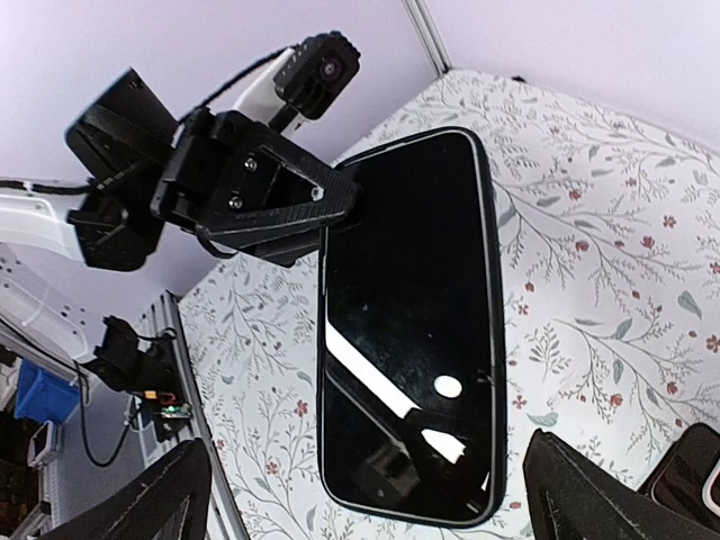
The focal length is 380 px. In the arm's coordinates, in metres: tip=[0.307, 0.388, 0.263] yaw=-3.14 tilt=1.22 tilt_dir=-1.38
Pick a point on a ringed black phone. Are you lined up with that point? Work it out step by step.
Ringed black phone: at (413, 428)
Going straight down, the gripper lands at: (414, 481)
Error right in the picture ~ 0.004 m
Error up in the picture ~ 0.018 m
Picture right, in the arm's axes = (cos(yaw), sin(yaw)) = (cos(-3.14), sin(-3.14)) = (-1.000, -0.002)
Picture up, in the arm's axes = (-sin(yaw), cos(yaw)) = (0.002, -1.000)
Move = error right * picture right + error up * picture up = 0.004 * (-1.000, -0.002) + 0.018 * (0.002, -1.000) = (-0.004, -0.018) m
New position = tip + move = (0.307, 0.388) + (-0.004, -0.018) = (0.303, 0.370) m
Length of the move = sqrt((-0.004)**2 + (-0.018)**2) = 0.018 m
Lined up (within 0.02 m)? 0.018 < 0.02, so yes
